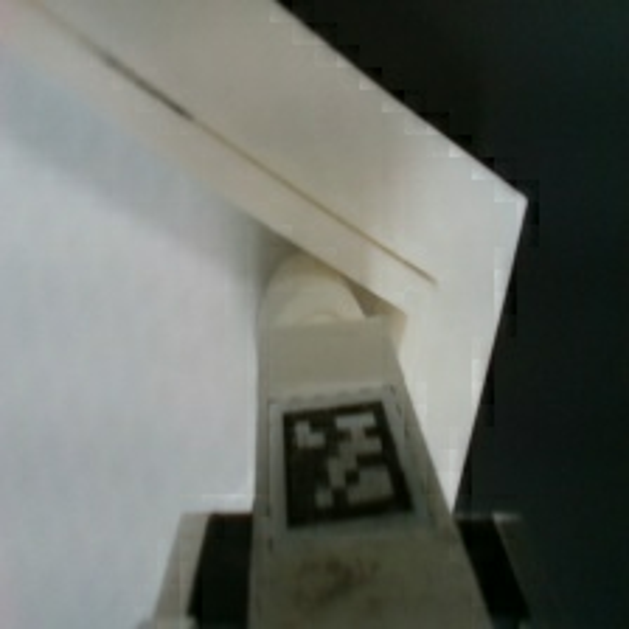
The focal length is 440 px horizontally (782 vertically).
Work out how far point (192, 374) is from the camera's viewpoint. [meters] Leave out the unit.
0.137
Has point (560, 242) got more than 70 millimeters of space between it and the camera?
yes
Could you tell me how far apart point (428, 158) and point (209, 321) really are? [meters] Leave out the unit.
0.069
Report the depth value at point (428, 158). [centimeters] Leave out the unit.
11.2
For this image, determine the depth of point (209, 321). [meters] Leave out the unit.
0.135
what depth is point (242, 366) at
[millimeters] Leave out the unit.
139
